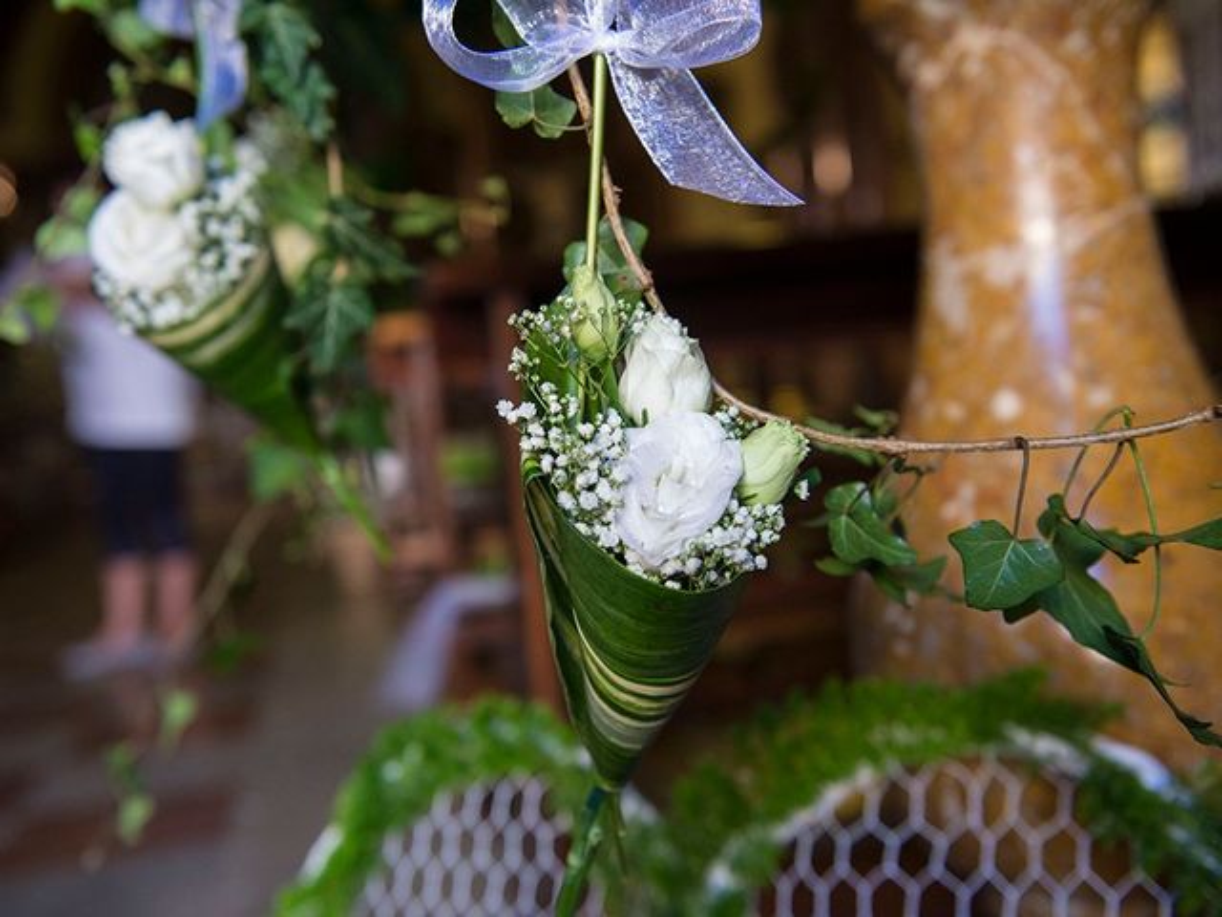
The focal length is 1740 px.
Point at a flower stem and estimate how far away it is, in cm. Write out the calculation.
Position in the image: (596, 157)
Edges: (590, 268), (600, 54)
Span in the image = √((600 - 590)² + (268 - 54)²) = 214 px
Actual span ≈ 8.9 cm
Depth = focal length × actual span / span in the image = 1740 × 8.9 / 214 = 72.4 cm
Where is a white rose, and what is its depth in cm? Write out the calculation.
Position in the image: (674, 484)
Edges: (638, 562), (709, 415)
Span in the image = √((709 - 638)² + (562 - 415)²) = 163 px
Actual span ≈ 6.4 cm
Depth = focal length × actual span / span in the image = 1740 × 6.4 / 163 = 68.3 cm
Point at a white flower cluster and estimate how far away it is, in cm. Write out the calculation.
Position in the image: (638, 451)
Edges: (539, 310), (737, 574)
Span in the image = √((737 - 539)² + (574 - 310)²) = 330 px
Actual span ≈ 13.3 cm
Depth = focal length × actual span / span in the image = 1740 × 13.3 / 330 = 70.1 cm
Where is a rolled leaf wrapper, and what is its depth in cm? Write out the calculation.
Position in the image: (619, 637)
Edges: (527, 465), (657, 732)
Span in the image = √((657 - 527)² + (732 - 465)²) = 297 px
Actual span ≈ 12.5 cm
Depth = focal length × actual span / span in the image = 1740 × 12.5 / 297 = 73.2 cm
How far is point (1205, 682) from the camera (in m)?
1.02
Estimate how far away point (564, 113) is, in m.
0.81
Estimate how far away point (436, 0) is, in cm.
76.0
